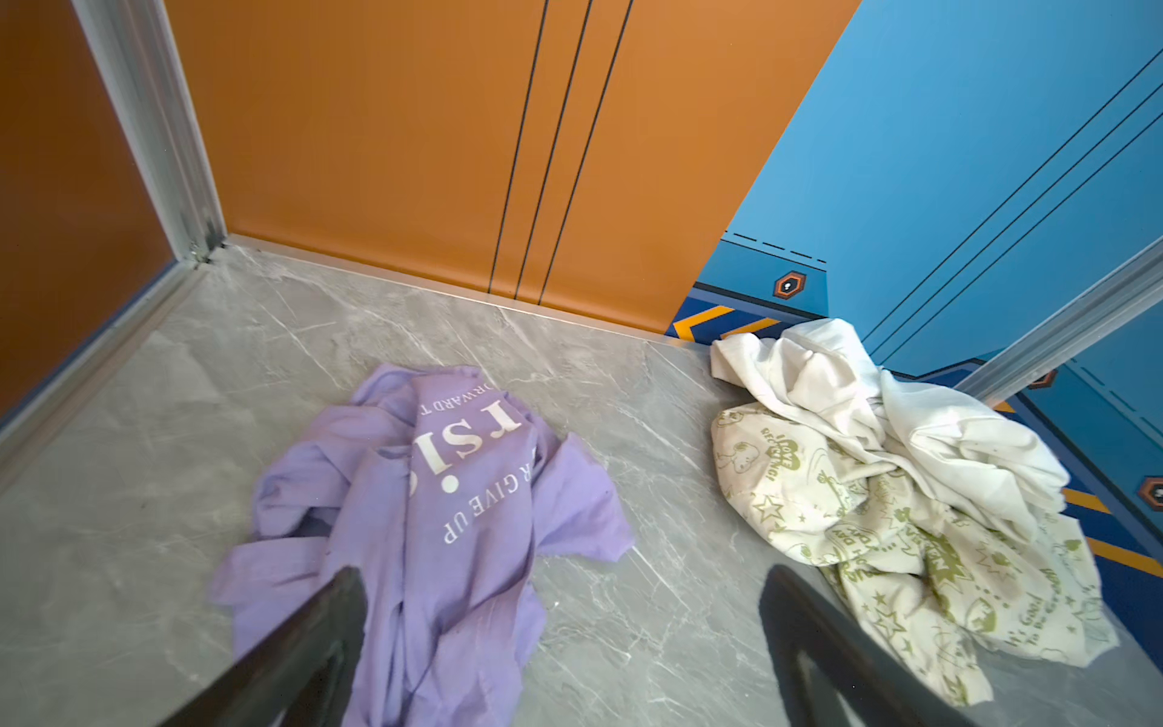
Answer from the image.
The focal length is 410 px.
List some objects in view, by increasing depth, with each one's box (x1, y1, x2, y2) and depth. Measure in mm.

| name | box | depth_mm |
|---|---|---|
| purple shirt | [211, 365, 633, 727] | 271 |
| white cloth | [711, 319, 1118, 704] | 399 |

